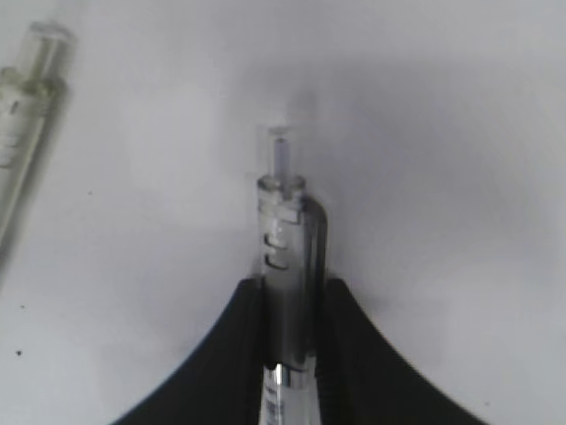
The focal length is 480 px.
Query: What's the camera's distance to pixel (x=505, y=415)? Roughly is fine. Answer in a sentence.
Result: That's 0.13 metres.
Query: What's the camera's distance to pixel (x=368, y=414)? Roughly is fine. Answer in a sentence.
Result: That's 0.07 metres.
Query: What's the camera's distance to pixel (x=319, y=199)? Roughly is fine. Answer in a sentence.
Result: That's 0.11 metres.
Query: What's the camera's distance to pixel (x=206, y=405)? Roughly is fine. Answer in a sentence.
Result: That's 0.07 metres.
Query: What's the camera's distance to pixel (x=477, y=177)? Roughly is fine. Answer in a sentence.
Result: That's 0.11 metres.
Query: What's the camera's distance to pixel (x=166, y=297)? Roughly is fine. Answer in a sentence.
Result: That's 0.12 metres.
